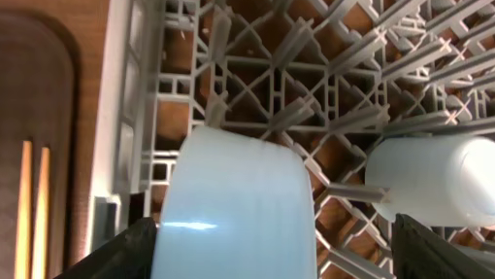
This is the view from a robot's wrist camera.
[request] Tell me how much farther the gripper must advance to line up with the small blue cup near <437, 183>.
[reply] 9.3 centimetres
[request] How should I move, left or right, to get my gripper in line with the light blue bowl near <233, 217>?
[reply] Left
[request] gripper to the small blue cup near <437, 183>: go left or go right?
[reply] Right
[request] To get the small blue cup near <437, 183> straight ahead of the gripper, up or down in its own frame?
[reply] Down
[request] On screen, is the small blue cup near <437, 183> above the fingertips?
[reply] Yes
